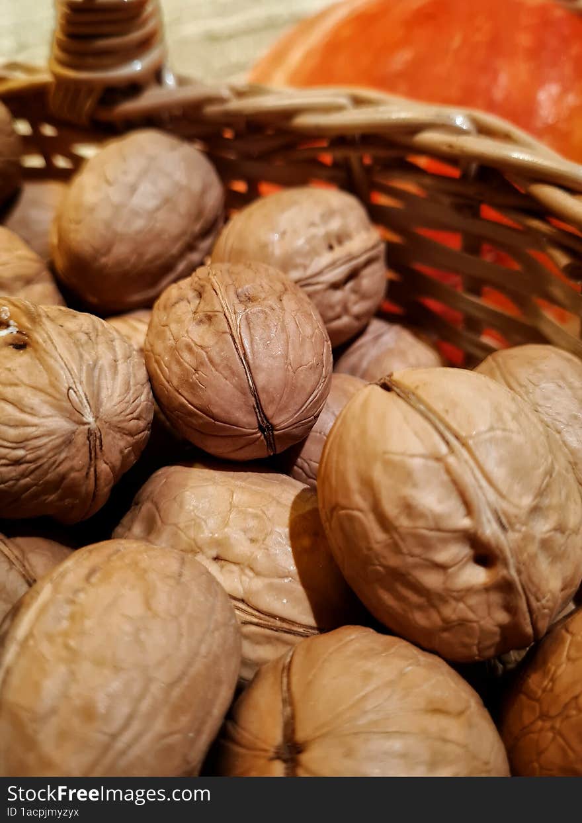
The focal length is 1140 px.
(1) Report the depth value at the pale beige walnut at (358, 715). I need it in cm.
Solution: 14.8 cm
